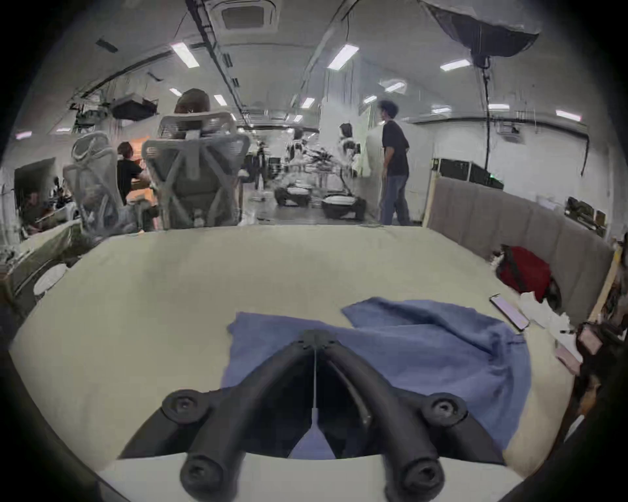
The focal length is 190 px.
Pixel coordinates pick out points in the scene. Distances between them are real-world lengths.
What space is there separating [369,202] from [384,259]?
2855 millimetres

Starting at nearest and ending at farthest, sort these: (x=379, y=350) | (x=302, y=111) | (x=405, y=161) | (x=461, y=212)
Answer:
(x=379, y=350) < (x=461, y=212) < (x=405, y=161) < (x=302, y=111)

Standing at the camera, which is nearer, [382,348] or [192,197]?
[382,348]

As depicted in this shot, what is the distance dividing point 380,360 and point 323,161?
307.4 cm

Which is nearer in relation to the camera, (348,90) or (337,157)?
(337,157)

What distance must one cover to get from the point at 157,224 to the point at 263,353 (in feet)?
5.84

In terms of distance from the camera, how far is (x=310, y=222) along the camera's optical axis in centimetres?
258.5

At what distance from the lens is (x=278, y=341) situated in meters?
0.28

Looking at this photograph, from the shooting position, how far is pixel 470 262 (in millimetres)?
626

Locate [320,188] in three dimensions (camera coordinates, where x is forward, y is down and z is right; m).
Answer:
(4.028, -1.433, 0.128)

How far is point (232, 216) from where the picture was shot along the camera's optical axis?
37.80 inches

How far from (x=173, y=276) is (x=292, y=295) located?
0.34 meters

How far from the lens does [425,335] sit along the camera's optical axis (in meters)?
0.30

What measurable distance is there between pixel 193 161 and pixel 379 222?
272.8 centimetres

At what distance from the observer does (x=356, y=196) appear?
2843 mm

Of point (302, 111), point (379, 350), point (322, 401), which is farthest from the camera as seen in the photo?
point (302, 111)

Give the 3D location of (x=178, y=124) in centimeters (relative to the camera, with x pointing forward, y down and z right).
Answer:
(49.3, -51.1, -54.6)

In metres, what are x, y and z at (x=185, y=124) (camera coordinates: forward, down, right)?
(0.508, -0.511, -0.515)

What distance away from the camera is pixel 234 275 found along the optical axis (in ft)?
1.53

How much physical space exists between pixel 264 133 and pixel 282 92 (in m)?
1.83

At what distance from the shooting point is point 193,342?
0.26 metres

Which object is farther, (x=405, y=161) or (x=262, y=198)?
(x=262, y=198)

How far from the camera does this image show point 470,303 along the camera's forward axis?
39.3cm
